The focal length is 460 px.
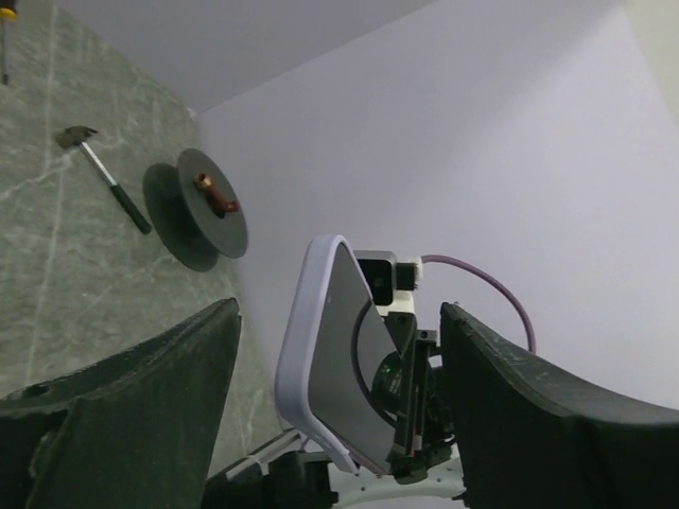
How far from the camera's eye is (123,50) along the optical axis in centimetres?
80.3

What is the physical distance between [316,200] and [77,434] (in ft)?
2.91

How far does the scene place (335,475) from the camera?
1.859 feet

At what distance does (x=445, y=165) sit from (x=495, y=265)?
21.7cm

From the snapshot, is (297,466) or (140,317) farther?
(140,317)

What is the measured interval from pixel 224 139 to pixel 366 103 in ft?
1.06

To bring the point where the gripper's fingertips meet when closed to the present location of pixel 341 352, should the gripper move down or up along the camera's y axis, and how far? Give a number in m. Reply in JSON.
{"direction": "down", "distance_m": 0.021}

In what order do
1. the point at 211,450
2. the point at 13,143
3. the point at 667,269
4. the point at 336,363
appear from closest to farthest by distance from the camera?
1. the point at 211,450
2. the point at 336,363
3. the point at 13,143
4. the point at 667,269

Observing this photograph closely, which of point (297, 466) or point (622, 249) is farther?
point (622, 249)

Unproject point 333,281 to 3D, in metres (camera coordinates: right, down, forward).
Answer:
(-0.002, 0.010, 0.172)

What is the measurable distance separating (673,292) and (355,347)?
83.4 cm

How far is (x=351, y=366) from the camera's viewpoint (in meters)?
0.20

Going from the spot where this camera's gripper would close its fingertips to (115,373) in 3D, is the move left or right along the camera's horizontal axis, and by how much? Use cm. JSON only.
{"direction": "left", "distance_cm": 4.2}

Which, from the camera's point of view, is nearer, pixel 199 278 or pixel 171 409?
pixel 171 409

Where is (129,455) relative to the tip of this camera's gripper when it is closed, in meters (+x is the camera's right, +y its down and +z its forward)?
(-0.036, 0.016, -0.070)

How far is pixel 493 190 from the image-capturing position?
867 millimetres

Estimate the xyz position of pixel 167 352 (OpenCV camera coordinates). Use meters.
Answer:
(-0.037, 0.021, 0.099)

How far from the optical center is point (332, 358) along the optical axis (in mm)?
171

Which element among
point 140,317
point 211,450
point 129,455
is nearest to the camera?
point 129,455

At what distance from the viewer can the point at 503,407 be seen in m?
0.08

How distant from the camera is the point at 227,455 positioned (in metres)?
0.66

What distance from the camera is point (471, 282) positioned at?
84.5cm

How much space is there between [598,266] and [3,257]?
88.1cm

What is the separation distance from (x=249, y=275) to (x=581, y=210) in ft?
2.17

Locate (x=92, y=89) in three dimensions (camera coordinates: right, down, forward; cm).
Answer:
(-36.3, -24.4, 68.7)

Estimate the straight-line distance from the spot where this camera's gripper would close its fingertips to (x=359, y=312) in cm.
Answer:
5.8

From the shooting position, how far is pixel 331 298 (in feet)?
0.56
